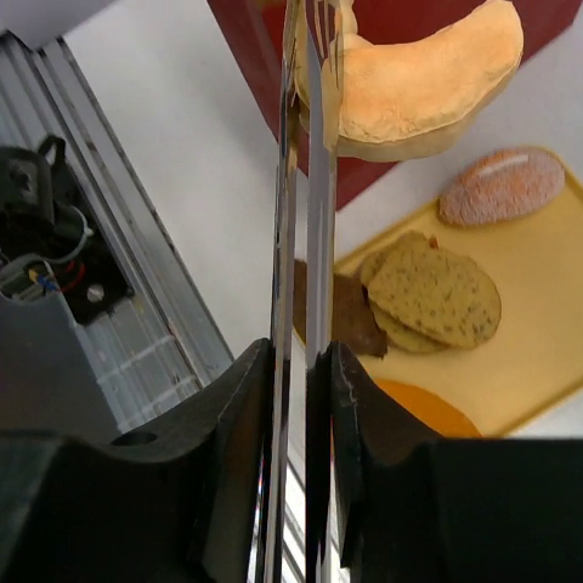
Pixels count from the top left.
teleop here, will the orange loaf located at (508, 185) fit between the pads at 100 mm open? Yes.
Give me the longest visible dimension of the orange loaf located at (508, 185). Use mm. 112
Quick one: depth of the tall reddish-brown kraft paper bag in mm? 316
